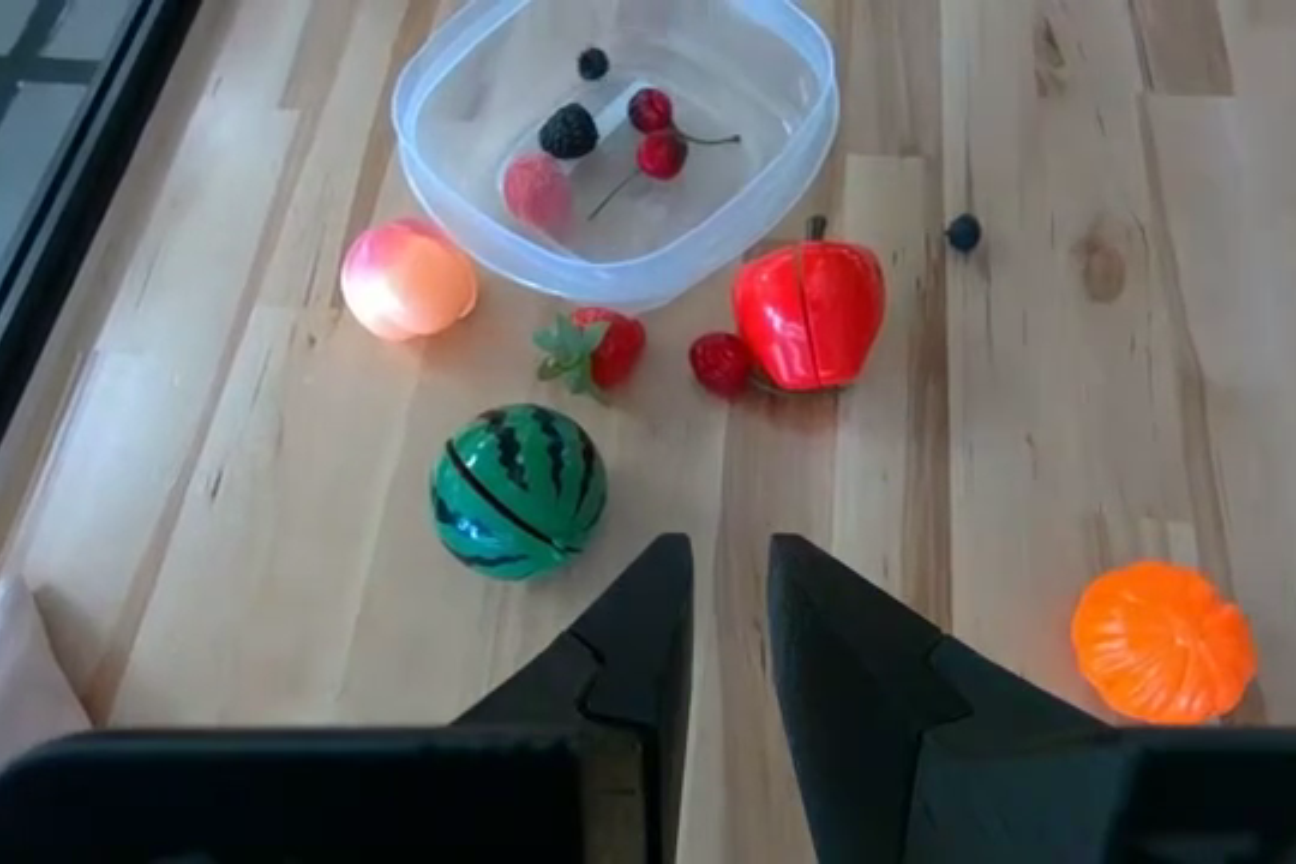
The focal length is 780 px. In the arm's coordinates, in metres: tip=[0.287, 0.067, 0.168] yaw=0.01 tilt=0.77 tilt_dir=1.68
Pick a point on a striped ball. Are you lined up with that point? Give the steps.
Striped ball: at (519, 490)
Spot straight below the gripper: (754, 700)
Gap right in the picture ≈ -0.072 m
Gap up in the picture ≈ 0.060 m
Picture right, in the arm's axes = (cos(yaw), sin(yaw)) = (cos(0.01), sin(0.01)) = (1.000, 0.010)
Picture up, in the arm's axes = (-sin(yaw), cos(yaw)) = (-0.010, 1.000)
Move = gap right × picture right + gap up × picture up = -0.072 × (1.000, 0.010) + 0.060 × (-0.010, 1.000) = (-0.073, 0.059) m
New position = tip + move = (0.287, 0.067) + (-0.073, 0.059) = (0.214, 0.126) m
Distance to move = √((-0.073)² + 0.059²) = 0.094 m
Lined up (within 0.02 m)? 0.094 ≥ 0.02, so no
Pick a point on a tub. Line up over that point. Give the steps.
Tub: at (615, 133)
Spot straight below the gripper: (754, 700)
Gap right in the picture ≈ -0.054 m
Gap up in the picture ≈ 0.260 m
Picture right, in the arm's axes = (cos(yaw), sin(yaw)) = (cos(0.01), sin(0.01)) = (1.000, 0.010)
Picture up, in the arm's axes = (-sin(yaw), cos(yaw)) = (-0.010, 1.000)
Move = gap right × picture right + gap up × picture up = -0.054 × (1.000, 0.010) + 0.260 × (-0.010, 1.000) = (-0.057, 0.259) m
New position = tip + move = (0.287, 0.067) + (-0.057, 0.259) = (0.230, 0.326) m
Distance to move = √((-0.057)² + 0.259²) = 0.265 m
Lined up before the move (within 0.02 m)? 0.265 ≥ 0.02, so no
